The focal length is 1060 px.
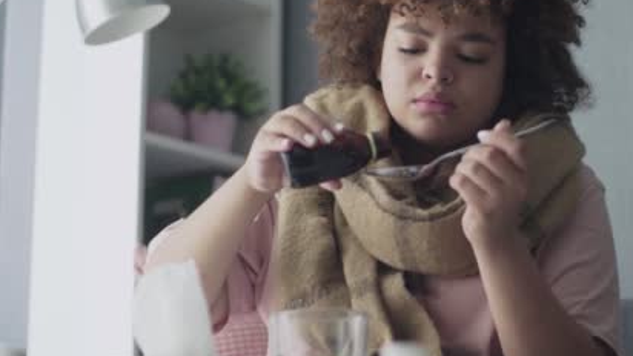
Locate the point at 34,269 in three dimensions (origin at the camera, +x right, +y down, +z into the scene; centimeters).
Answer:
(-61, 20, 227)

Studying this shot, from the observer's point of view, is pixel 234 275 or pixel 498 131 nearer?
pixel 498 131

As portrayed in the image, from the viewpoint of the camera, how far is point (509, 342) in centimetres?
108

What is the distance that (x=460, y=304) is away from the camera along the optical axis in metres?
1.21

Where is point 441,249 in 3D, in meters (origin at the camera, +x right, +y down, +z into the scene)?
(0.14, 0.08, 1.19)

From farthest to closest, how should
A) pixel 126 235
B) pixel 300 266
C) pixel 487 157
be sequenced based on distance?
1. pixel 126 235
2. pixel 300 266
3. pixel 487 157

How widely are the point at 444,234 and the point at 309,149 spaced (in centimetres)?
28

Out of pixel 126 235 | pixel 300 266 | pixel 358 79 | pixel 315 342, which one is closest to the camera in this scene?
pixel 315 342

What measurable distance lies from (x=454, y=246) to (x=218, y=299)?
28cm

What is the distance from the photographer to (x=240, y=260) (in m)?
1.28

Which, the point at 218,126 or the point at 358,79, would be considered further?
the point at 218,126

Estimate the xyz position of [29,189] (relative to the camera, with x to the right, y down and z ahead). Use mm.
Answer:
(-638, 26, 2325)

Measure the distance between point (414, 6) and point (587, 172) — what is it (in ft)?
1.00

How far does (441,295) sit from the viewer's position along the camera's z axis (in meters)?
1.22

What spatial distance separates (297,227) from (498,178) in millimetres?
313

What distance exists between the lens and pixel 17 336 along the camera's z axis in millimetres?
2285

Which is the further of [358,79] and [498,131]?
[358,79]

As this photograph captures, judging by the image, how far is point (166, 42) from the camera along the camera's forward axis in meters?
2.61

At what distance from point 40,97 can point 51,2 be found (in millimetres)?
224

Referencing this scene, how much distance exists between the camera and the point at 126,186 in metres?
2.17

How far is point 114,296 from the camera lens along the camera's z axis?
2.18 m

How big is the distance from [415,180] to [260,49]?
4.43 feet

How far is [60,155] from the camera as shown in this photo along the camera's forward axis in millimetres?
2293
